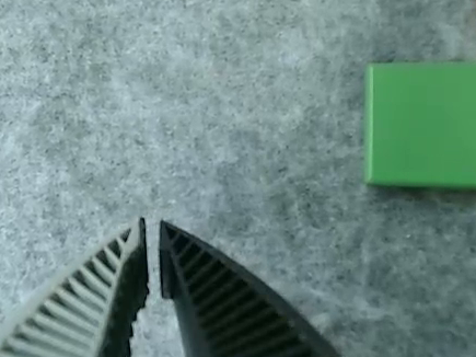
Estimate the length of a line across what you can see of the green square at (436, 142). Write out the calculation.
Physical size ≈ 3.3 cm
Endpoints: (436, 62), (436, 186)
Size in the image = 186 − 62 = 124 px
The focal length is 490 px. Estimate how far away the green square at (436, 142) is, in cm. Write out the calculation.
Depth = focal length × physical size ÷ size in the image = 490 × 3.3 ÷ 124 = 13.0 cm
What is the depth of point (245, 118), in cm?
14.8
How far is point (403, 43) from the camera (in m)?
0.141
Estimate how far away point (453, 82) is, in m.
0.131
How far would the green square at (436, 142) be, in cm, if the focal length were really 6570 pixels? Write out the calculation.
Depth = focal length × physical size ÷ size in the image = 6570 × 3.3 ÷ 124 = 174.8 cm
